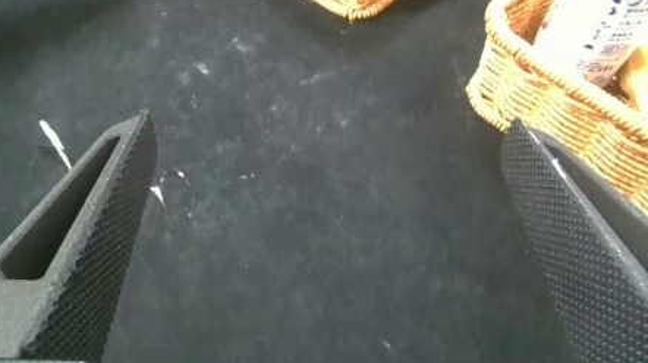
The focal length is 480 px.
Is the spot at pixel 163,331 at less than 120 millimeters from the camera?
no
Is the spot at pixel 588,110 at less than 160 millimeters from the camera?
no
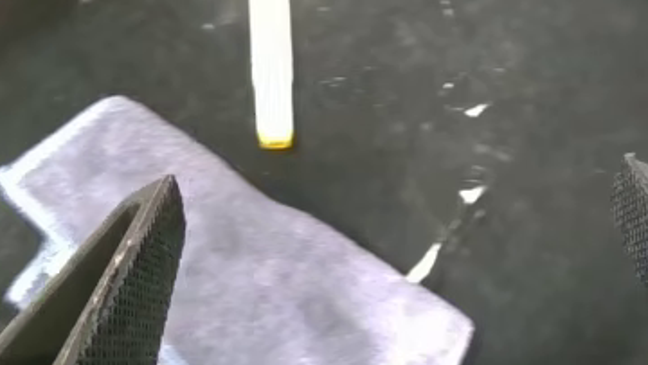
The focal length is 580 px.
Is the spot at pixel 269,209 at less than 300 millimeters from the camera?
yes
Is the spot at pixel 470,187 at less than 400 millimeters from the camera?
yes
